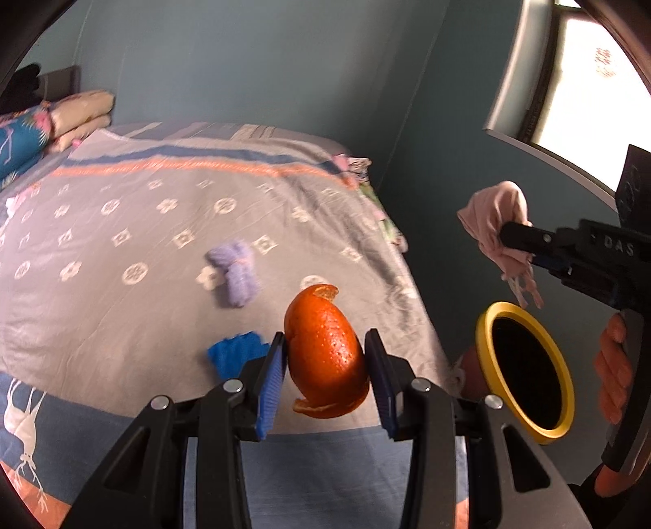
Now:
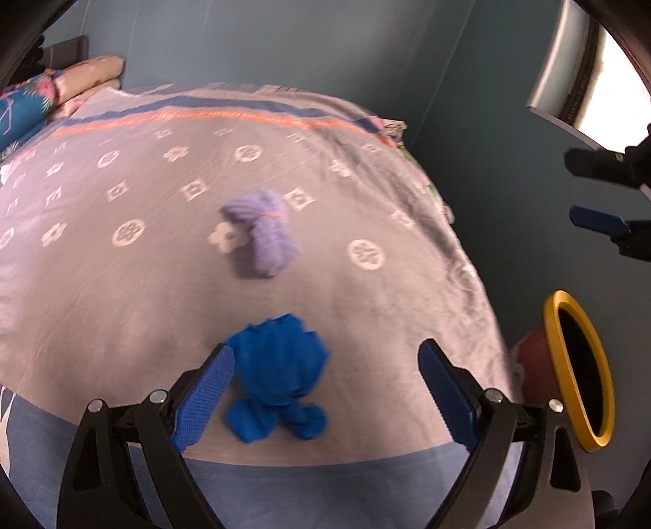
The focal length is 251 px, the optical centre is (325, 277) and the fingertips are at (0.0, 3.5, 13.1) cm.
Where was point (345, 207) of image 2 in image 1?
[302, 249]
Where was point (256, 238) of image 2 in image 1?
[229, 279]
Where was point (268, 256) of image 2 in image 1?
[238, 292]
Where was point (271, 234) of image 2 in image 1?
[240, 276]
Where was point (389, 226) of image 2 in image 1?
[339, 261]
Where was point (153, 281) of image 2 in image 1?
[158, 310]
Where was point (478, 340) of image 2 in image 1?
[409, 349]
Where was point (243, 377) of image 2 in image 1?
[221, 372]
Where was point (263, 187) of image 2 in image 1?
[236, 237]
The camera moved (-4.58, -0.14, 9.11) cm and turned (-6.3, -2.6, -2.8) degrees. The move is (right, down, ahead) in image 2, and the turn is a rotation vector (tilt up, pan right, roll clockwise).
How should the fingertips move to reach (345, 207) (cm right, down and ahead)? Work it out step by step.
In image 1: (302, 249)
Lens distortion: small
With the camera's turn undone = (302, 249) rotated by (6.3, 2.6, 2.8) degrees = (315, 220)
Parallax in x = 315 - 345 = -30 px
Pixels from centre = 315 - 325 = -10 px
Depth = (focal length * move right - pixels from centre * move ahead) / parallax = (251 * (-4.58) - (-10) * 9.11) / (-30) = (-1149.58 - (-91.1)) / (-30) = -1058.48 / (-30) = 35.3 cm
Right of the camera ~ 2.9 cm
Down from the camera ~ -10.0 cm
From the fingertips = (right, down, depth) - fingertips = (2.9, -10.0, 35.3) - (0.0, 3.5, 13.1) = (2.9, -13.5, 22.2) cm
If I closed now, would that point be between the fingertips? no
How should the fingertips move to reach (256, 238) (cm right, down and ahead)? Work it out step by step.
In image 1: (229, 279)
Lens distortion: too large to triangulate
Depth ~ 22.8 cm
Right of the camera ~ -6.5 cm
Down from the camera ~ -3.6 cm
From the fingertips = (right, down, depth) - fingertips = (-6.5, -3.6, 22.8) - (0.0, 3.5, 13.1) = (-6.5, -7.1, 9.7) cm
If I closed now, would that point be between the fingertips? no
